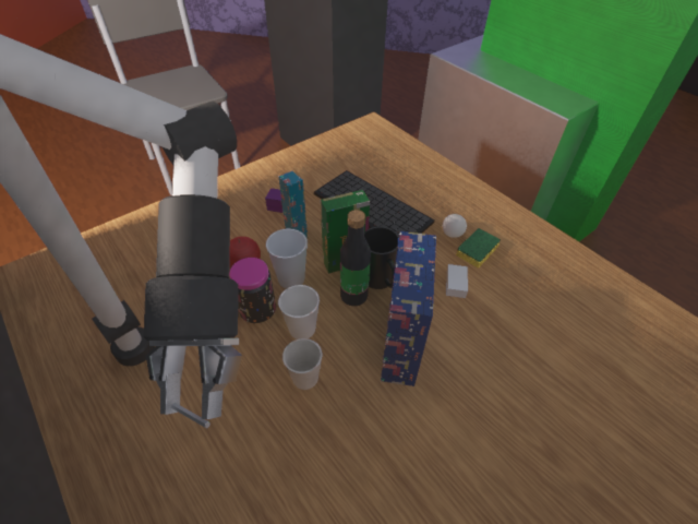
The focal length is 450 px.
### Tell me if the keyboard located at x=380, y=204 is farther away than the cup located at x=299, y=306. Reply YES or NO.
YES

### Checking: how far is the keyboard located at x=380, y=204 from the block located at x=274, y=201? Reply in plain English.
The direct distance between the keyboard located at x=380, y=204 and the block located at x=274, y=201 works out to 26.9 cm.

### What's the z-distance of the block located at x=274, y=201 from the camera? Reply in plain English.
The camera is separated from the block located at x=274, y=201 by 112.0 cm.

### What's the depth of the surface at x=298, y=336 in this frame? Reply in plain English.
The estimated depth of the surface at x=298, y=336 from the camera is 88.1 cm.

